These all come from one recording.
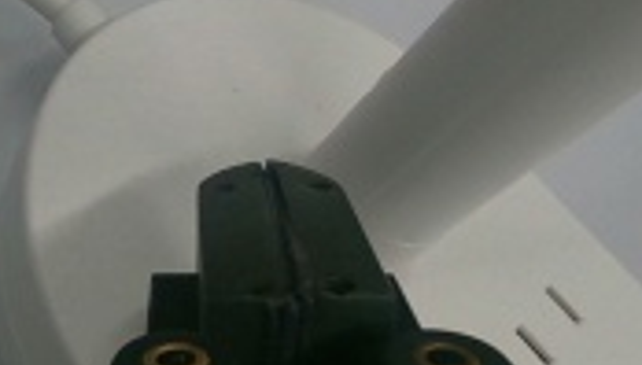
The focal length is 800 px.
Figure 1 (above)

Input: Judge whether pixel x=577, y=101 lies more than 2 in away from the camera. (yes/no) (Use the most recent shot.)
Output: yes
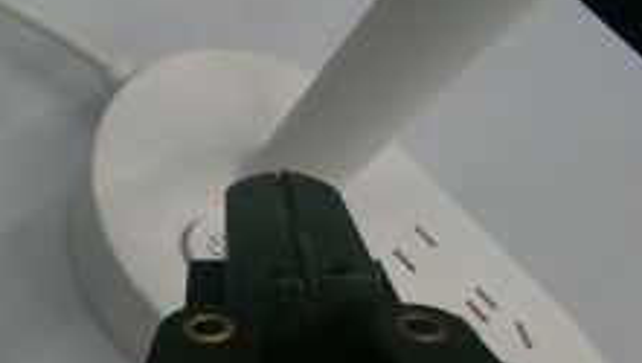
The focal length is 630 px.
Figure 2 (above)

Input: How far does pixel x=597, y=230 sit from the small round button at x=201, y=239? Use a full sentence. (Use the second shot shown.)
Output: The distance from the small round button at x=201, y=239 to pixel x=597, y=230 is 7.7 in.
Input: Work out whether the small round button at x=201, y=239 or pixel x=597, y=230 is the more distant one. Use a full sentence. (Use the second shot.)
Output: Of the two, the small round button at x=201, y=239 and pixel x=597, y=230, the farther is pixel x=597, y=230.
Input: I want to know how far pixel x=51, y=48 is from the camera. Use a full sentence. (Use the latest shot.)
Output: The distance between the camera and pixel x=51, y=48 comes out to 7.6 in.
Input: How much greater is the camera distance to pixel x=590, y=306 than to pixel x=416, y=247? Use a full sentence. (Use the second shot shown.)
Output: Behind pixel x=416, y=247, at a greater camera distance, sits pixel x=590, y=306, by 2.8 in.
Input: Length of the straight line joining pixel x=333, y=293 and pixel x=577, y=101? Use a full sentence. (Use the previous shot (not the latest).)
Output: From pixel x=333, y=293 to pixel x=577, y=101 it is 1.5 in.
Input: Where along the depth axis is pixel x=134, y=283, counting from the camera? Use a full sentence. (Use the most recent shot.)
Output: Relative to the camera, pixel x=134, y=283 sits at a depth of 5.4 in.
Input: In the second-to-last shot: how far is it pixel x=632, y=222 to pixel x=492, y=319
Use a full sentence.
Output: The real-world distance between pixel x=632, y=222 and pixel x=492, y=319 is approximately 4.1 in.
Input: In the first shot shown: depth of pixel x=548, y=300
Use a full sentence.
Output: From the lens, pixel x=548, y=300 is about 5.9 in away.
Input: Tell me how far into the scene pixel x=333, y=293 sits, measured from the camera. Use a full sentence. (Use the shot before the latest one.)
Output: Looking through the camera, pixel x=333, y=293 is about 3.1 in away.
